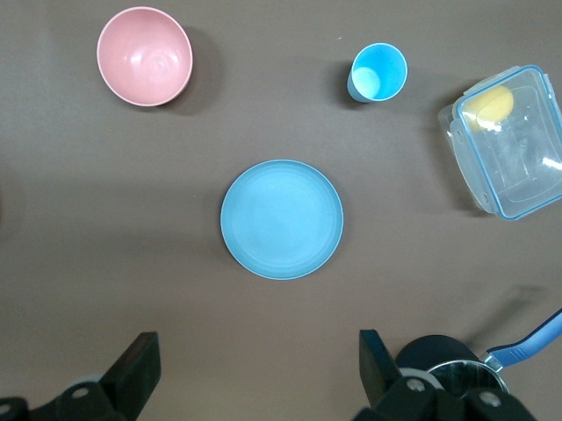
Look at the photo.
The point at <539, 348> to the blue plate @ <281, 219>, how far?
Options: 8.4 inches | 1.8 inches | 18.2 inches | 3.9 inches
18.2 inches
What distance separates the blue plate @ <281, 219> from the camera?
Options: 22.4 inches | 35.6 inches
22.4 inches
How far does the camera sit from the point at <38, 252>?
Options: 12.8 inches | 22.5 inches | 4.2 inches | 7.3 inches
22.5 inches
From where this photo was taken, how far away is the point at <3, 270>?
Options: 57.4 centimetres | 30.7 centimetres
57.4 centimetres
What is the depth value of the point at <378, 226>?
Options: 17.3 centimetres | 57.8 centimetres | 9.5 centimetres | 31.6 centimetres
57.8 centimetres
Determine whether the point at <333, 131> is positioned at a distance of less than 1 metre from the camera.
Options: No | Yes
Yes
